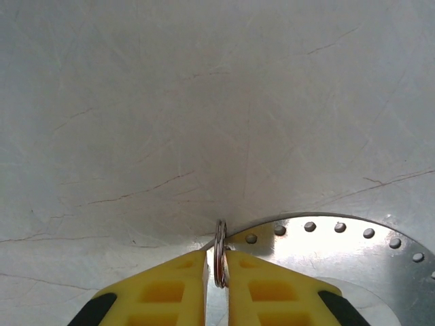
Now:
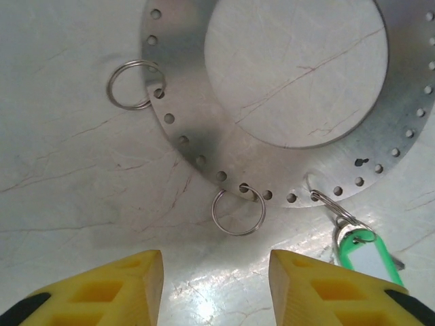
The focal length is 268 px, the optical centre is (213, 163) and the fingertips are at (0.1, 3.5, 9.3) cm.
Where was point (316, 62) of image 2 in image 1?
[390, 176]
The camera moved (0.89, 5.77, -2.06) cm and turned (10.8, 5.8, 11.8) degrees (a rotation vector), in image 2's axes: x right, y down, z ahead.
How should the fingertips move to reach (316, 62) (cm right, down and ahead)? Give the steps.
Same point in image 1: (390, 176)
Lens distortion: small
With the camera's turn undone = (390, 176) rotated by (-10.8, -5.8, -11.8) degrees = (360, 192)
Shift in y = 192 − 62 = 130 px
Pixels from centre = 192 − 163 = 29 px
Depth = (focal length × move down − pixels from centre × move ahead) / shift = (268 × 5.77 − 29 × (-2.06)) / 130 = (1546.36 − (-59.74)) / 130 = 1606.1 / 130 = 12.4 cm
Right of the camera = (x − centre x) × depth / focal length = (316 − 213) × 12.4 / 268 = 4.8 cm
Down from the camera = (y − centre y) × depth / focal length = (62 − 163) × 12.4 / 268 = -4.7 cm
From the fingertips = (right, down, depth) − fingertips = (4.8, -4.7, 12.4) − (0.1, 3.5, 9.3) = (4.7, -8.2, 3.1) cm
If I closed now, would that point be between the fingertips? no
